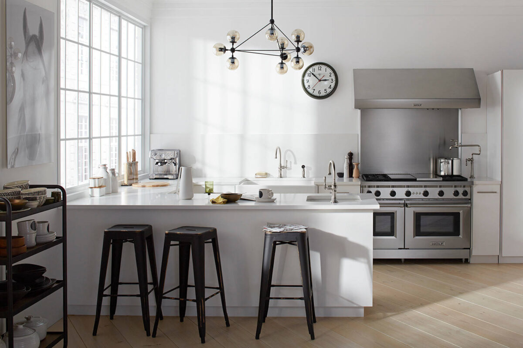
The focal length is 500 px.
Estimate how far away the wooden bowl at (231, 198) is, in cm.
384.8
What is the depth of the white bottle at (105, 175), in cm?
444.1
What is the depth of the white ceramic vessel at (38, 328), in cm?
310.2
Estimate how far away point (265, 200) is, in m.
3.85
